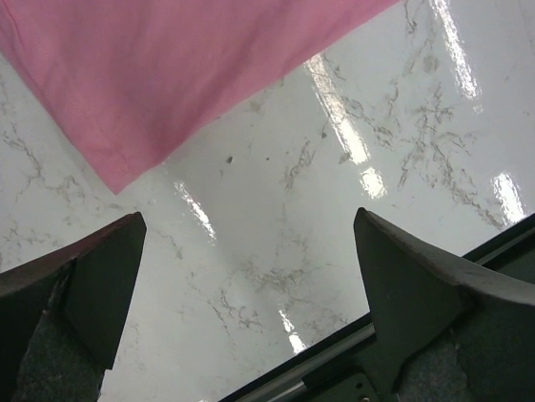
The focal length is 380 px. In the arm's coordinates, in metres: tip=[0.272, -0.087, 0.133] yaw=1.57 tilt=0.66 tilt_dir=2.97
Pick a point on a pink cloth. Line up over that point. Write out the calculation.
Pink cloth: pixel (136, 41)
Where the gripper would land: (227, 160)
Offset right in the picture ≈ -0.057 m
Offset up in the picture ≈ 0.081 m
Picture right, in the arm's axes = (cos(yaw), sin(yaw)) = (cos(1.57), sin(1.57)) = (0.001, 1.000)
Picture up, in the arm's axes = (-sin(yaw), cos(yaw)) = (-1.000, 0.001)
Move = offset right × picture right + offset up × picture up = -0.057 × (0.001, 1.000) + 0.081 × (-1.000, 0.001) = (-0.081, -0.057) m
New position = tip + move = (0.272, -0.087) + (-0.081, -0.057) = (0.191, -0.144) m
Distance to move = √((-0.081)² + (-0.057)²) = 0.099 m
Already lined up (within 0.02 m)? 0.099 ≥ 0.02, so no
